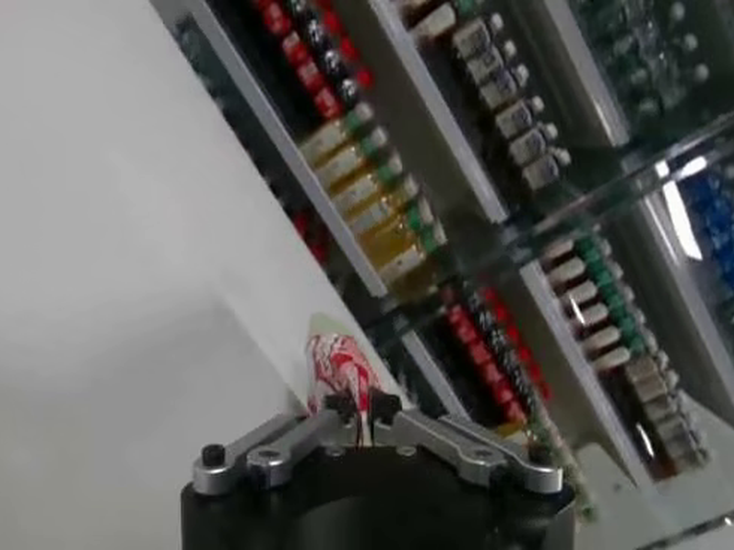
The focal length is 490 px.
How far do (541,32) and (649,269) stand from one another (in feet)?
2.398

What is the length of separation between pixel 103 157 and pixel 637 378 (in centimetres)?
150.5

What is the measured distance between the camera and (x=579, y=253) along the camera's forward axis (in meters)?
1.329

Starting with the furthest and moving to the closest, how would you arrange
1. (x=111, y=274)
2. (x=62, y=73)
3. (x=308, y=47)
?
(x=308, y=47) → (x=62, y=73) → (x=111, y=274)

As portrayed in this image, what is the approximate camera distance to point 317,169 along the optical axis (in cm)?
121.2

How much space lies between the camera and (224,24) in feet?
3.662

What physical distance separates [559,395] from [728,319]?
556 mm

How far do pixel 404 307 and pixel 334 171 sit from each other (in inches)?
14.68

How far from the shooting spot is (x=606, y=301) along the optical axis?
1362 millimetres

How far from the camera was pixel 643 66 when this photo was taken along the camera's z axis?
1.244 metres

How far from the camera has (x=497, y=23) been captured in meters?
1.192

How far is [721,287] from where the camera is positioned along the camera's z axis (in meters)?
1.393

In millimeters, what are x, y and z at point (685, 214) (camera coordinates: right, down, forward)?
(823, -156, 1337)

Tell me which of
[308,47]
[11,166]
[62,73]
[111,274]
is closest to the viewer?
[11,166]

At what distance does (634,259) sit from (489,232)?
1.797 ft

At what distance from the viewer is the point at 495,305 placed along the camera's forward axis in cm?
135.3

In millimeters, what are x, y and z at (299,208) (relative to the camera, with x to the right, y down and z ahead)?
(-195, -190, 1407)

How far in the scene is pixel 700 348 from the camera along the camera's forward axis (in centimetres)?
147.5

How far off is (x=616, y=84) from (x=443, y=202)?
1.765ft

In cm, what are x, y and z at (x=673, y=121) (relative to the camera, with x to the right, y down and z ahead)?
(71.8, -35.9, 121.3)

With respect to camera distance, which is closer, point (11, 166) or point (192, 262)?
point (11, 166)

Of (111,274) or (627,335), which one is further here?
(627,335)
